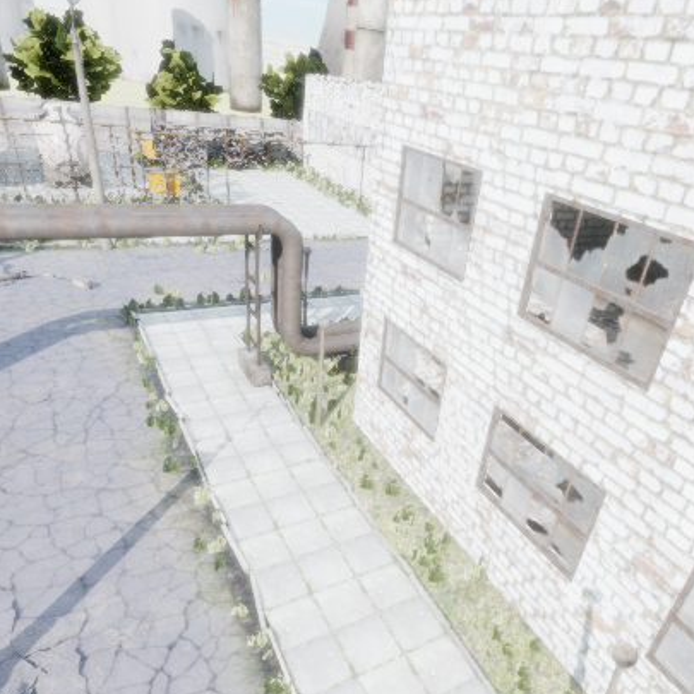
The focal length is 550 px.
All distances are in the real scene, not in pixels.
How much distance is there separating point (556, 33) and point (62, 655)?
12.7 metres

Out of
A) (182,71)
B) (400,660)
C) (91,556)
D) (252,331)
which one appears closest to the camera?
(400,660)

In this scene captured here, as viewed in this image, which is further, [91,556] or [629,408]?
[91,556]

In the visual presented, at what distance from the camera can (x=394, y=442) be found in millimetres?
14416

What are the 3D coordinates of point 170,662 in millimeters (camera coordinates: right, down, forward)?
(-3030, 5523, 9459)

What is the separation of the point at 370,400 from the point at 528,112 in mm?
8627

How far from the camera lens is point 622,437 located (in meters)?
7.79

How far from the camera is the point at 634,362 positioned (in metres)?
10.8

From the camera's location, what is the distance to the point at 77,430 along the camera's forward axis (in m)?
15.4

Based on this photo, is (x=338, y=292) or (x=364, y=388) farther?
(x=338, y=292)

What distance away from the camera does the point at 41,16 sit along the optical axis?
166ft

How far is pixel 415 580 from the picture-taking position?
36.2 ft

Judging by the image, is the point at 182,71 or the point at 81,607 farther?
the point at 182,71

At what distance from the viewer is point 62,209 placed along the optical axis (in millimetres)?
14885

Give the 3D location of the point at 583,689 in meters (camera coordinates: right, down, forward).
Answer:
(4.33, 6.29, 9.04)

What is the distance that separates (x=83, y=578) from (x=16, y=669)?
1944 millimetres

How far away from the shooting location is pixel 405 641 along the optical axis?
32.4 ft

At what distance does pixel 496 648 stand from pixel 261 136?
5492cm

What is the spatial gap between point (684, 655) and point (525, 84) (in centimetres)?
1063

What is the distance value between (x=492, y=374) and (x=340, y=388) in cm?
838

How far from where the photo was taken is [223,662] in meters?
9.47

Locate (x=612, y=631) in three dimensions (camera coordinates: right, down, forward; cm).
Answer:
(445, 477, 830)

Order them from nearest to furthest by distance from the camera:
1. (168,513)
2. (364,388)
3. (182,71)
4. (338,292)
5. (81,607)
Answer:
(81,607) < (168,513) < (364,388) < (338,292) < (182,71)
